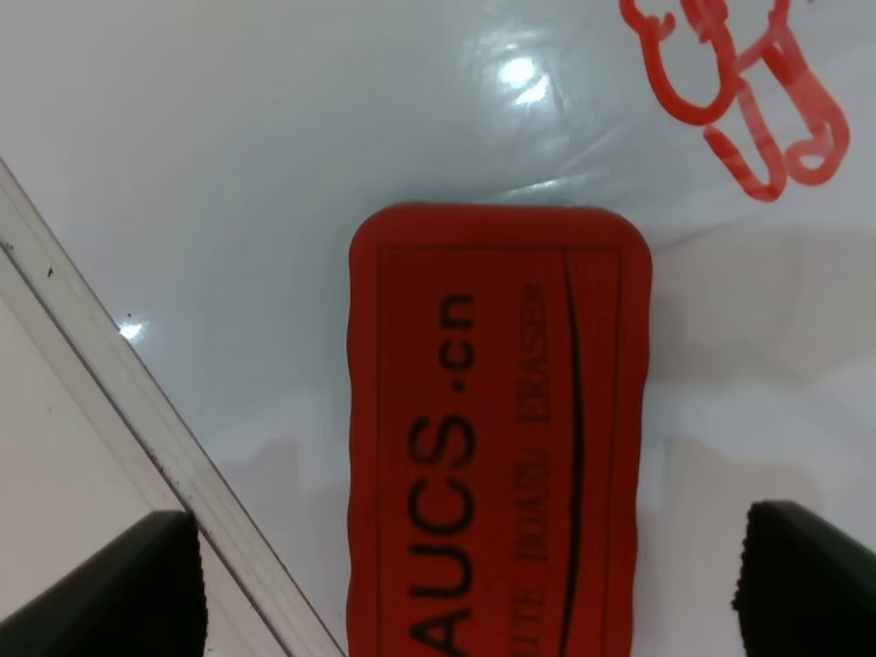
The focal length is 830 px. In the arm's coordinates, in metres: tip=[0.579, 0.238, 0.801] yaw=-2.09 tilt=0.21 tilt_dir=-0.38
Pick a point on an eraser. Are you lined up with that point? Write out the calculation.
Eraser: pixel (498, 426)
Where the gripper would land: (468, 451)
Offset right in the picture: about 0.006 m
Offset up in the picture: about 0.005 m
Picture right, in the arm's axes = (cos(yaw), sin(yaw)) = (cos(-2.09), sin(-2.09)) = (-0.496, -0.868)
Picture up, in the arm's axes = (-sin(yaw), cos(yaw)) = (0.868, -0.496)
Move = offset right * picture right + offset up * picture up = 0.006 * (-0.496, -0.868) + 0.005 * (0.868, -0.496) = (0.001, -0.008) m
New position = tip + move = (0.579, 0.238) + (0.001, -0.008) = (0.580, 0.230) m
Distance to move = sqrt(0.001^2 + (-0.008)^2) = 0.008 m
Lined up (within 0.02 m)? 0.008 < 0.02, so yes
